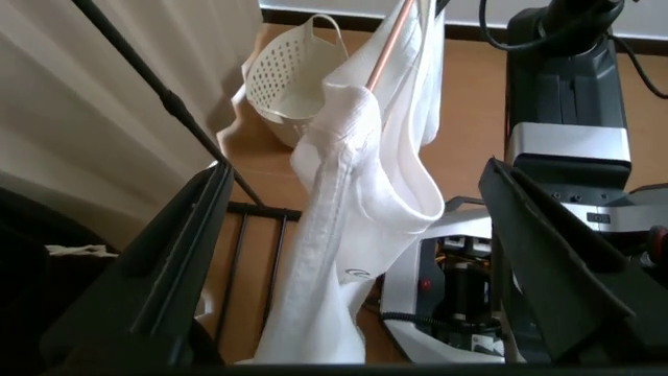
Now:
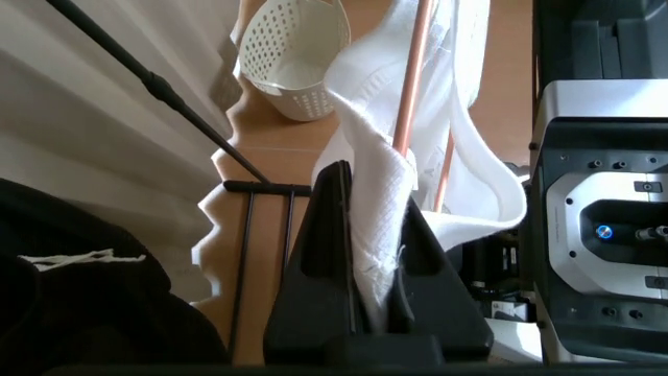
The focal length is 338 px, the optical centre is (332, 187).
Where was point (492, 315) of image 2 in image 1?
[471, 349]
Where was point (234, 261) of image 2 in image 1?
[221, 280]
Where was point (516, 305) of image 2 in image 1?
[495, 340]
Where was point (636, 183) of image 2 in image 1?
[588, 214]
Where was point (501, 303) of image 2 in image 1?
[480, 337]
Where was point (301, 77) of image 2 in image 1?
[301, 108]
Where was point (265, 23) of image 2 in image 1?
[273, 57]
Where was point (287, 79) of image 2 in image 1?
[289, 109]
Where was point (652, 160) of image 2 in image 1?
[603, 196]
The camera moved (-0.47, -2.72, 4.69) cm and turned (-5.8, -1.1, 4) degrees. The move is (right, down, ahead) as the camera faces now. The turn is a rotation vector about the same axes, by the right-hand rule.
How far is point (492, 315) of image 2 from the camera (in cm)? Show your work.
Match in image 1: (471, 349)
Lens distortion: small
Without the rotation = (471, 349) rotated by (5.8, 1.1, -4) degrees = (482, 300)
Parallax in y = 300 - 315 = -15 px
Pixels from centre = 300 - 187 = 113 px
Depth = (focal length * move down - pixels from centre * move ahead) / parallax = (338 * (-2.72) - 113 * 4.69) / (-15) = (-919.36 - 529.97) / (-15) = -1449.33 / (-15) = 96.6 cm
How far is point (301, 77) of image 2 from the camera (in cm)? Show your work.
Match in image 1: (301, 108)
Lens distortion: small
Without the rotation = (301, 108) rotated by (5.8, 1.1, -4) degrees = (300, 73)
Parallax in y = 73 - 77 = -4 px, too small to triangulate
Depth ~ 138.9 cm
